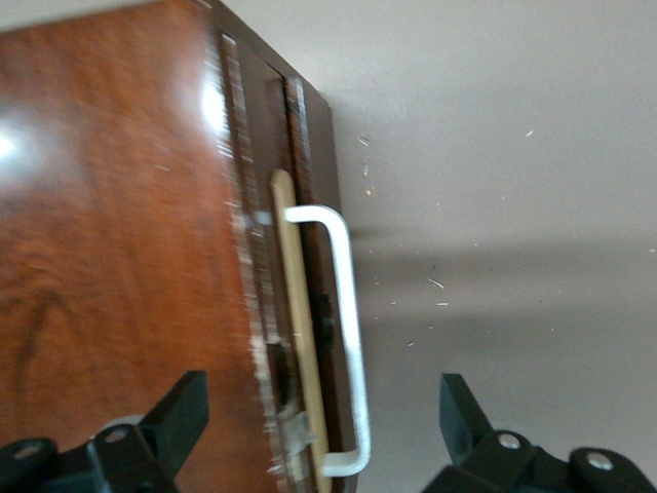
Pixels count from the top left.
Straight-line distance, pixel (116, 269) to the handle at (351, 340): 12 cm.
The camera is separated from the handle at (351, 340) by 22 cm.
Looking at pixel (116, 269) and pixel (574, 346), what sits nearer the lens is pixel (116, 269).
